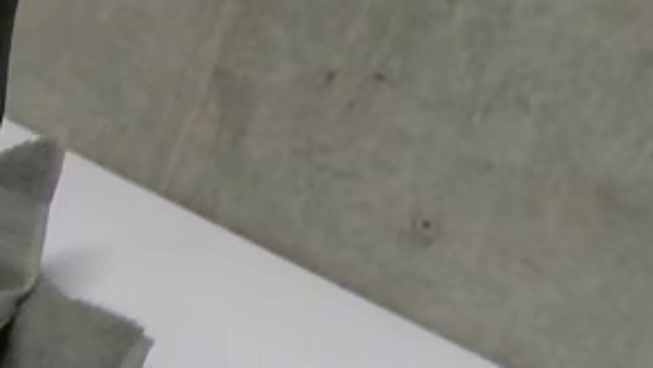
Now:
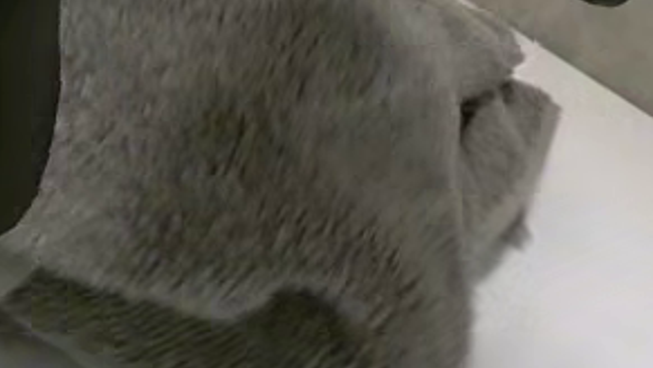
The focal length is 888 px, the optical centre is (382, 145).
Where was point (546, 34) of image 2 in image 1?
[186, 195]
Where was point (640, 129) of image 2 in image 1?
[279, 284]
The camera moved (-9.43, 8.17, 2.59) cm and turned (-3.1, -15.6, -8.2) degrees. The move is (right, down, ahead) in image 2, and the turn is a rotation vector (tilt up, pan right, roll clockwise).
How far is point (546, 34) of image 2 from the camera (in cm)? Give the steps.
Match in image 1: (186, 195)
Lens distortion: small
Without the rotation = (186, 195) rotated by (3.1, 15.6, 8.2) degrees = (429, 136)
Disparity in x = 429 - 546 = -117 px
Pixels from centre = 429 - 382 = 47 px
Depth = (focal length * move right - pixels from centre * move ahead) / disparity = (888 * (-9.43) - 47 * 2.59) / (-117) = (-8373.84 - 121.73) / (-117) = -8495.57 / (-117) = 72.6 cm
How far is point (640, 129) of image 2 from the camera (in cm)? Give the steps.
Match in image 1: (279, 284)
Lens distortion: small
Without the rotation = (279, 284) rotated by (3.1, 15.6, 8.2) degrees = (506, 237)
Disparity in x = 506 - 640 = -134 px
Pixels from centre = 506 - 382 = 124 px
Depth = (focal length * move right - pixels from centre * move ahead) / disparity = (888 * (-9.43) - 124 * 2.59) / (-134) = (-8373.84 - 321.16) / (-134) = -8695 / (-134) = 64.9 cm
